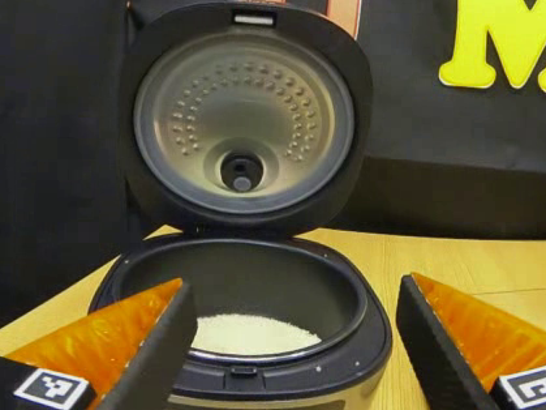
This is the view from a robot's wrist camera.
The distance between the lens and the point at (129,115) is 33.9 cm.
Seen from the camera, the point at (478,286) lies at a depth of 57.1 cm.
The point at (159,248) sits 36.7 cm from the camera.
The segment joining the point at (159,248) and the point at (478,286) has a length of 46.8 cm.
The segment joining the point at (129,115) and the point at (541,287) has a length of 61.8 cm.
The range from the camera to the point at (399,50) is 69.6 cm.
